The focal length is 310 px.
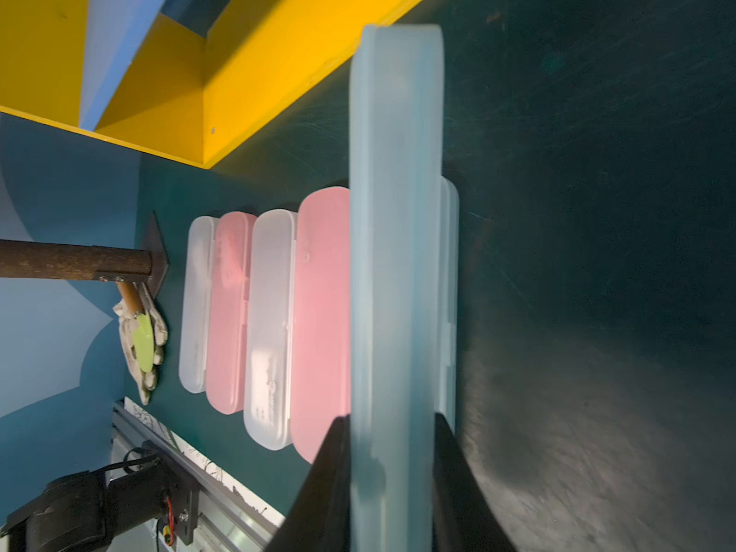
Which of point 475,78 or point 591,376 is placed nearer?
point 591,376

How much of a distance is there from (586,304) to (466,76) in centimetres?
16.1

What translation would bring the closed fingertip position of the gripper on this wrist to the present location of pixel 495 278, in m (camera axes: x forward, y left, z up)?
(0.098, -0.078, 0.044)

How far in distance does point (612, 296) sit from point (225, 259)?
37.4 centimetres

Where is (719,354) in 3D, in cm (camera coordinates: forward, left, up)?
(13.4, -15.6, -3.3)

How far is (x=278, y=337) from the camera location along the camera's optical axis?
0.31 m

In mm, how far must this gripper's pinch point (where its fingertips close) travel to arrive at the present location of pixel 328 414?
177

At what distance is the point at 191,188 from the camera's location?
498 millimetres

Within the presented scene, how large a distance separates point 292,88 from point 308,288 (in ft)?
0.68

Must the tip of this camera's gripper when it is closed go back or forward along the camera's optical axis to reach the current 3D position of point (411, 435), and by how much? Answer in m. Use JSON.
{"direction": "back", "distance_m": 0.023}

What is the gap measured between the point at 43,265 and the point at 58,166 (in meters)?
0.27

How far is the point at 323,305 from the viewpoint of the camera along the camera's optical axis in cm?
27.0

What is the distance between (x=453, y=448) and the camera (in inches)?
2.97

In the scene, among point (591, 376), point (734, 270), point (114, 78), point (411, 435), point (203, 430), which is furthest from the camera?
point (203, 430)

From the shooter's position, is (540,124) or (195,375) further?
(195,375)

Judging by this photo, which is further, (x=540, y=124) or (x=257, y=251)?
(x=257, y=251)

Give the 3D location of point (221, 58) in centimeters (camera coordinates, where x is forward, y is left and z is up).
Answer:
(42.8, 20.8, 28.8)

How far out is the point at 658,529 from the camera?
147 millimetres

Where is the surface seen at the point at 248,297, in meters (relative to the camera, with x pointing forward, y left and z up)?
(0.359, 0.136, -0.022)

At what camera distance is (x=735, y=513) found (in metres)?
0.13

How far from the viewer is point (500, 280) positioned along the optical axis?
0.19 meters

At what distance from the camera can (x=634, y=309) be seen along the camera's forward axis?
0.15 metres

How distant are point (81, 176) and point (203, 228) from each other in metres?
0.44

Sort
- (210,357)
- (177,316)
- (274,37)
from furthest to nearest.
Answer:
(177,316) → (210,357) → (274,37)

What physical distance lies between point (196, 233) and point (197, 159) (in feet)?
0.33

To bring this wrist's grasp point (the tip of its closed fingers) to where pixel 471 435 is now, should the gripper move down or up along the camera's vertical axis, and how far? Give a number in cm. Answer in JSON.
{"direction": "down", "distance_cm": 5.0}

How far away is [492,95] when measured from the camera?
0.20 m
